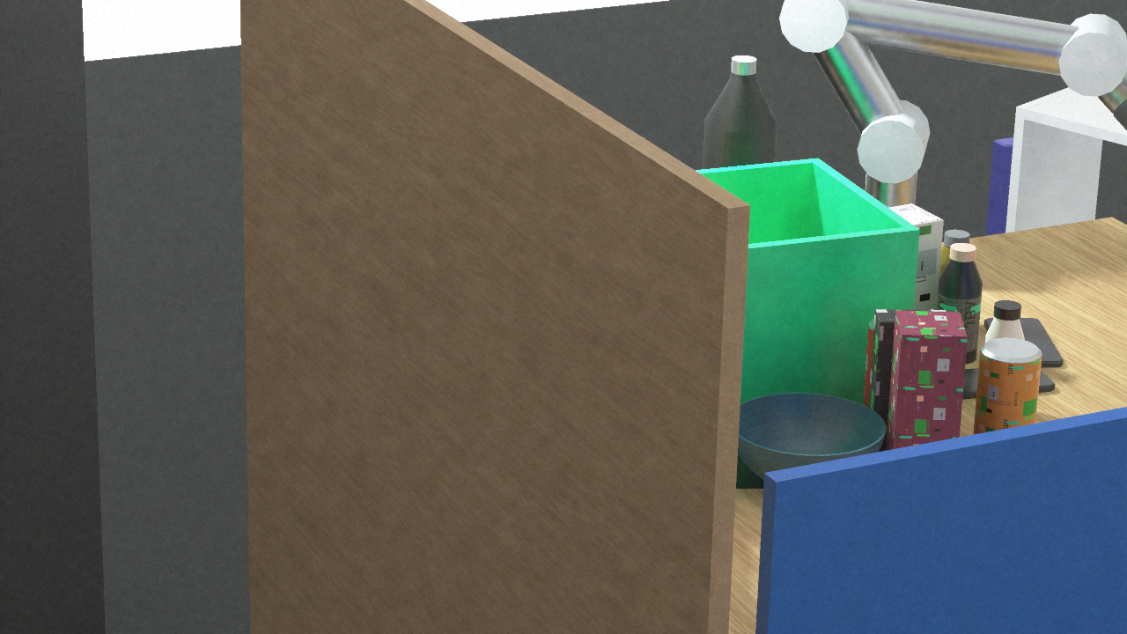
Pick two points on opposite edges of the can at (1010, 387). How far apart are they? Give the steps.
True size ~ 6.6 cm
Edge pixels: (977, 385), (1038, 390)
Size in the image = sqrt((1038 - 977)**2 + (390 - 385)**2) = 61 px
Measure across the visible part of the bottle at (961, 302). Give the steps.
True size ~ 5.1 cm
Edge pixels: (936, 301), (980, 304)
Size in the image = sqrt((980 - 936)**2 + (304 - 301)**2) = 44 px
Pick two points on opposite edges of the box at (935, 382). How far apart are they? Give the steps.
True size ~ 7.5 cm
Edge pixels: (891, 379), (963, 384)
Size in the image = sqrt((963 - 891)**2 + (384 - 379)**2) = 72 px
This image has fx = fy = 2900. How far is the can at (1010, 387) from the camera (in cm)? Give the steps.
Depth = focal length * true size / size in the image = 2900 * 6.6 / 61 = 313.8 cm
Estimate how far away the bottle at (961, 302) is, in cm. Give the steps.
Depth = focal length * true size / size in the image = 2900 * 5.1 / 44 = 336.1 cm
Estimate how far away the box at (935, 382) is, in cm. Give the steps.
Depth = focal length * true size / size in the image = 2900 * 7.5 / 72 = 302.1 cm
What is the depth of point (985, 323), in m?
3.521
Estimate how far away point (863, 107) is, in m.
3.577
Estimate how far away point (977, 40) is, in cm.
356.4
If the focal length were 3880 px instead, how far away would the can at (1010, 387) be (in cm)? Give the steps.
Depth = focal length * true size / size in the image = 3880 * 6.6 / 61 = 419.8 cm
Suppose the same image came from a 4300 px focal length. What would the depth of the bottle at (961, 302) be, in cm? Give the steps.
Depth = focal length * true size / size in the image = 4300 * 5.1 / 44 = 498.4 cm
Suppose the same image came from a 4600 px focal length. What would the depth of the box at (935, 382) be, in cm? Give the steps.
Depth = focal length * true size / size in the image = 4600 * 7.5 / 72 = 479.2 cm
